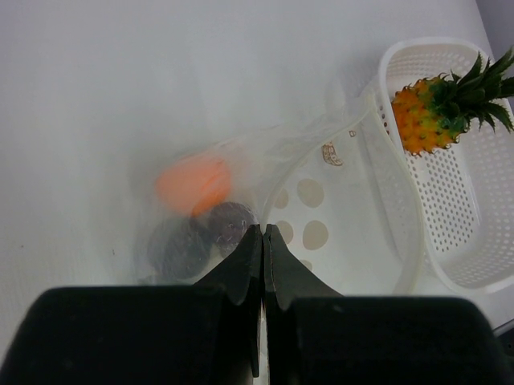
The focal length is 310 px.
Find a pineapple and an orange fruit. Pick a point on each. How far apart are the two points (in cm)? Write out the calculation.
Pineapple: pixel (434, 110), depth ≈ 39.8 cm
Orange fruit: pixel (195, 184), depth ≈ 38.2 cm
Difference in the image plane ≈ 31.7 cm
Depth difference = 39.8 - 38.2 = 1.6 cm
Distance = √(difference in the image plane² + depth difference²) = √(31.7² + 1.6²) = 31.7 cm
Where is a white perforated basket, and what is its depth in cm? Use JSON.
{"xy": [464, 182], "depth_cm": 53.4}
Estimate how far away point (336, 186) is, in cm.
45.1
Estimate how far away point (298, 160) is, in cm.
43.5
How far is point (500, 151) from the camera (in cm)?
49.1
